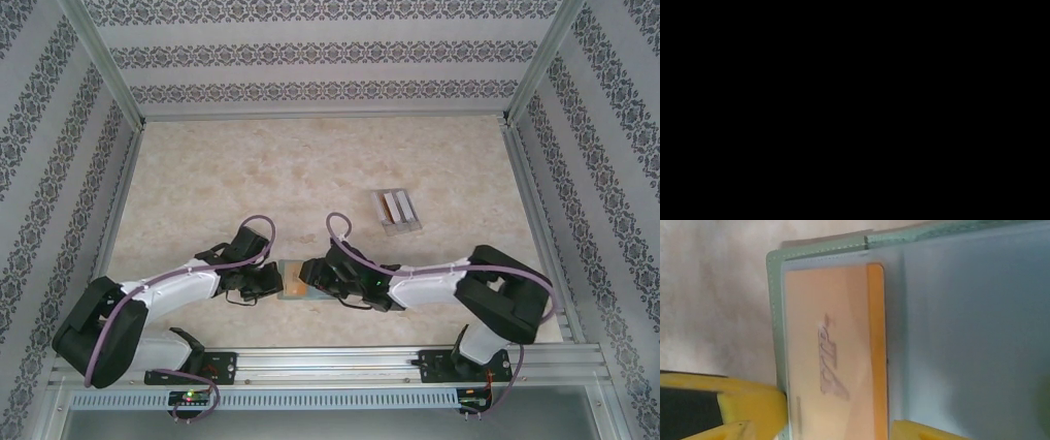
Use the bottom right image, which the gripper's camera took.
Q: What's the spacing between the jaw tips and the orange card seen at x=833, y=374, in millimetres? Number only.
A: 44
